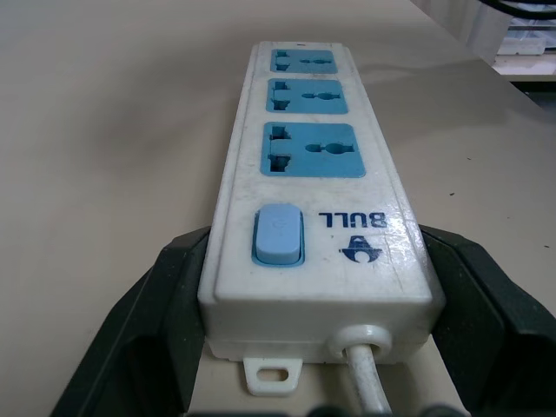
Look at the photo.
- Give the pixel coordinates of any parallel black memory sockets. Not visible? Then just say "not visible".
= not visible
- Please tell me the depth of point column 290, row 389 as seen from the camera. (in cm) Number only.
= 9.0
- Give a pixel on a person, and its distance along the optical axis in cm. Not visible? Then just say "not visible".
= not visible
- How far is the sockets at pixel column 313, row 150 from where the picture was taken in cm? Number only. Not visible? Then just say "not visible".
= 12.1
